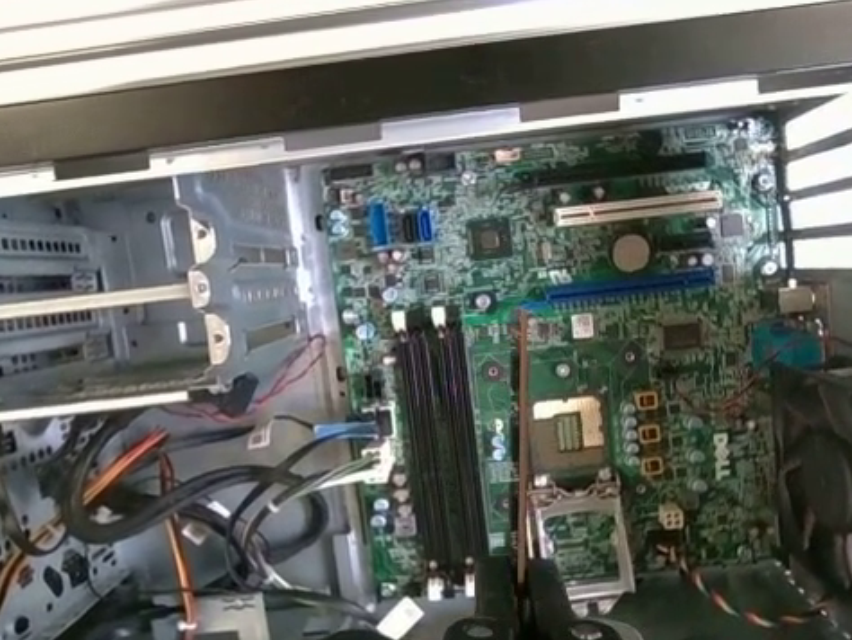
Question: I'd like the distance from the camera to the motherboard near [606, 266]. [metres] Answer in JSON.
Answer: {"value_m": 0.381}

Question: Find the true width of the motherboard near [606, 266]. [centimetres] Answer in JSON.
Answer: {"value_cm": 23.0}

